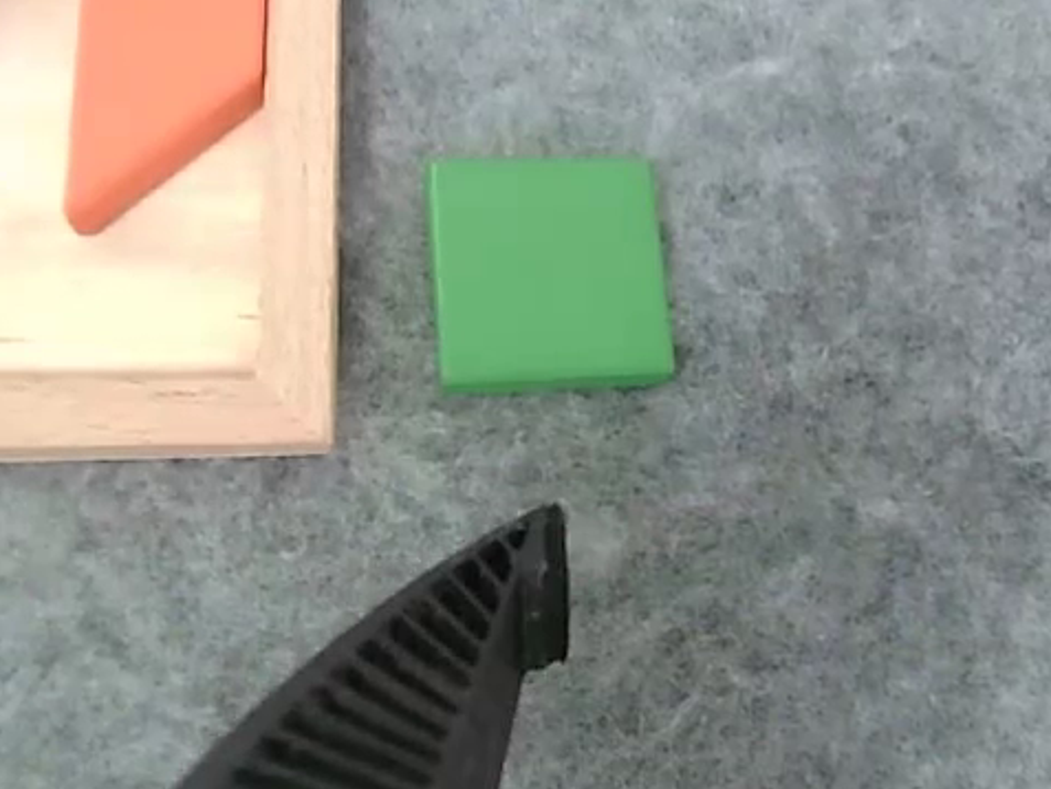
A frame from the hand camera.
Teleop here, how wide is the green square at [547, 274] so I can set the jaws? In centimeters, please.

3.6cm

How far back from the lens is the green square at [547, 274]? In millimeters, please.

154mm

